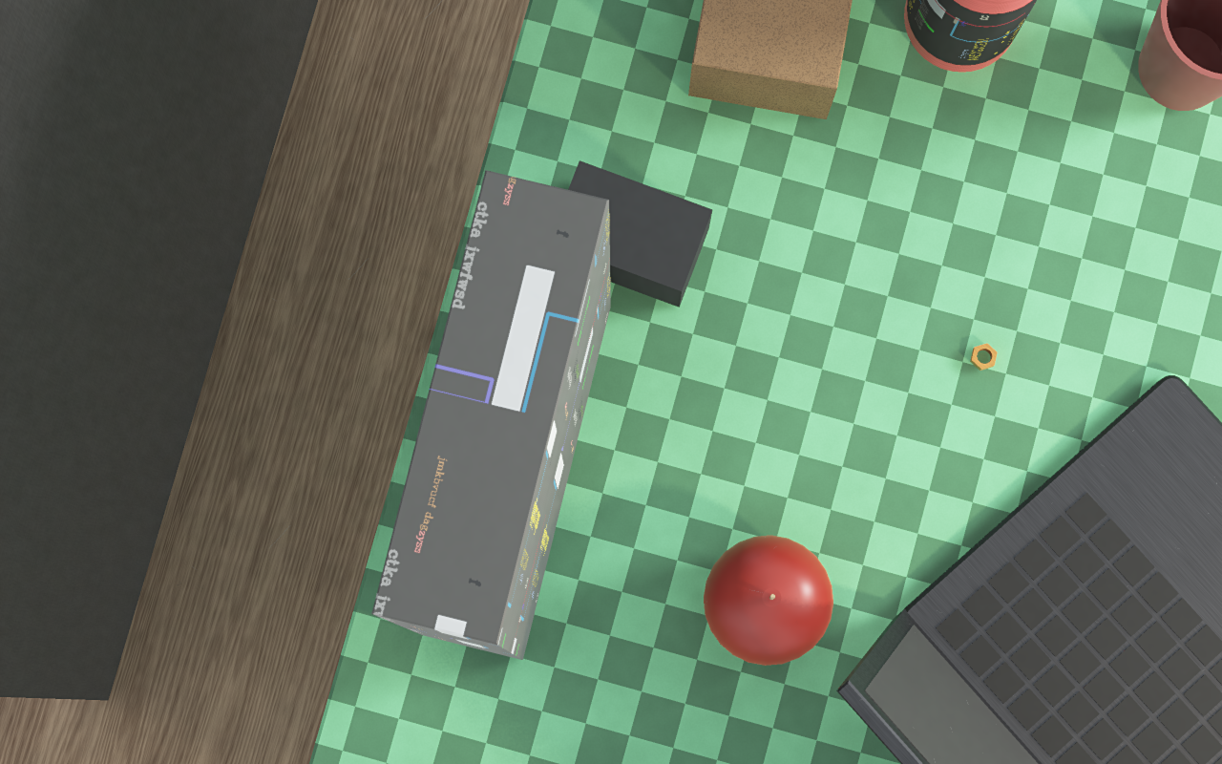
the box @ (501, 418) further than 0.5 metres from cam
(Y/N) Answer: Y
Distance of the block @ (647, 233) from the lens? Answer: 1.37 metres
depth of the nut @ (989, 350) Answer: 1.41 metres
